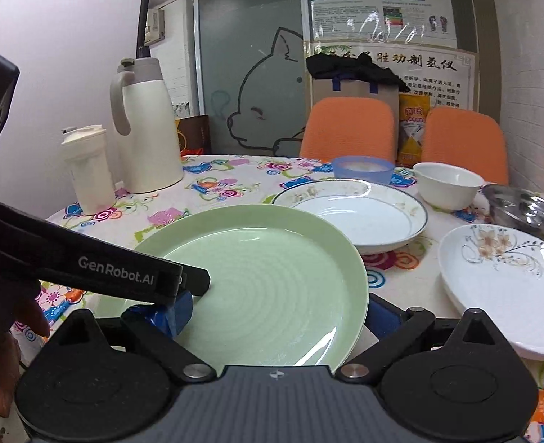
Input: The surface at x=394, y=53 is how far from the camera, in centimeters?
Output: About 108.1 cm.
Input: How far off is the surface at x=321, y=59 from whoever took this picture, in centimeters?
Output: About 114.5 cm.
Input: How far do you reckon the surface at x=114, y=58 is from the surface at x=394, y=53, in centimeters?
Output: About 125.7 cm.
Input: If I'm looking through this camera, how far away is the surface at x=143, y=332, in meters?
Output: About 0.070 m.
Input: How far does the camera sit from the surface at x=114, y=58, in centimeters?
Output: About 56.1 cm.
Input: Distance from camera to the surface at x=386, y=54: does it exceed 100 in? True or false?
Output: False.
